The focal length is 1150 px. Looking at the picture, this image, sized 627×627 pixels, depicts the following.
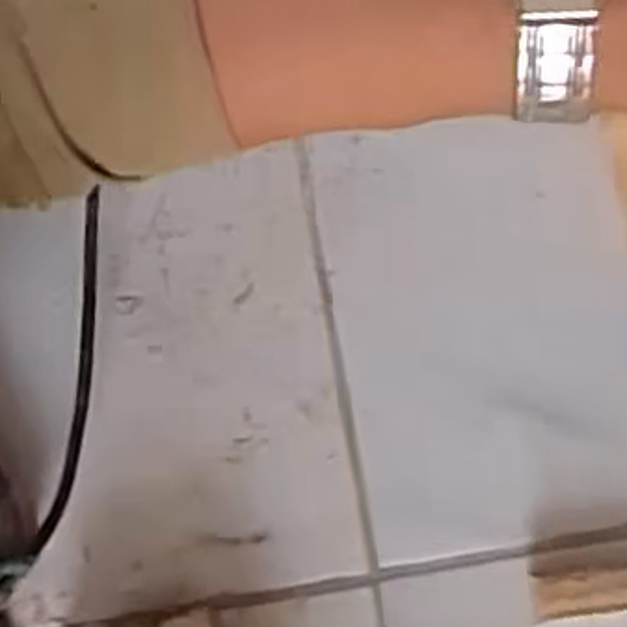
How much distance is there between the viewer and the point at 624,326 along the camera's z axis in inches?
21.93

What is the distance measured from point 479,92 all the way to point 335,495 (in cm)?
28.9

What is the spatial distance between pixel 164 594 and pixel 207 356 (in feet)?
0.35

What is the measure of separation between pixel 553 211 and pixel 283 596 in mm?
222

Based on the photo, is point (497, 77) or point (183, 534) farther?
point (183, 534)

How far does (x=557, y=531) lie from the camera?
0.54m

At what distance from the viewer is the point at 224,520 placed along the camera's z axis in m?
0.54

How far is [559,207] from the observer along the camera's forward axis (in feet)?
1.85

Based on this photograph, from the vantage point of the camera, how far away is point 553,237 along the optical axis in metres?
0.56

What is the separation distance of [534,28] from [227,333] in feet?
1.03

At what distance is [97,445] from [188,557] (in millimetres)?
66

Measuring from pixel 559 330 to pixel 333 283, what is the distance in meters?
0.11

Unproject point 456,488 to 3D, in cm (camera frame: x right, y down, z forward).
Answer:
(6.7, 8.0, 54.8)

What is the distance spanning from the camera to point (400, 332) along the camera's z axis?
1.842 ft

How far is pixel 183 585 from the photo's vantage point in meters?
0.53

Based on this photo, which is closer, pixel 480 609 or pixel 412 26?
pixel 412 26

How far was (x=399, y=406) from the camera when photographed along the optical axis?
0.56 m

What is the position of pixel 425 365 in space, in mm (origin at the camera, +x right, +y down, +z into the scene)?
(54, 24, 559)

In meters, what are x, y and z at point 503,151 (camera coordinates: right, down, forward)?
(0.095, -0.081, 0.570)

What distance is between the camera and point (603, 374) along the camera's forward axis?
55.6cm

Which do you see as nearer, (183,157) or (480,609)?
(183,157)
